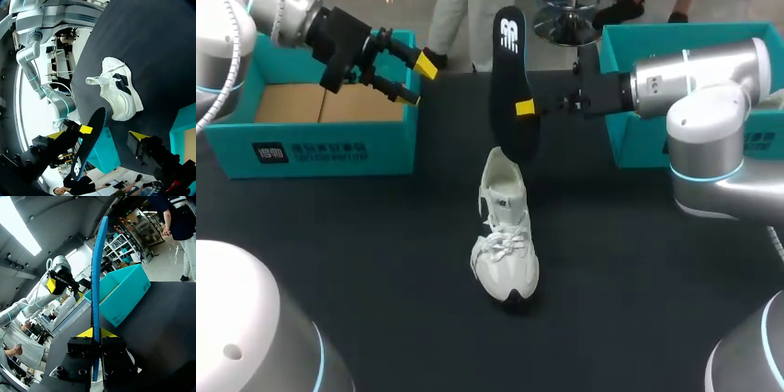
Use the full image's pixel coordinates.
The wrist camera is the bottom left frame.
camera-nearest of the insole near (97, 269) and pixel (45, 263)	The insole near (97, 269)
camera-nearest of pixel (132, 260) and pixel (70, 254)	Pixel (132, 260)
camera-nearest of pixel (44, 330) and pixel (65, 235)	Pixel (44, 330)
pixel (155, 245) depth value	11.0ft
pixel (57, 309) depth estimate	13.5ft
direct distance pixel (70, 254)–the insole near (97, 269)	16.3ft
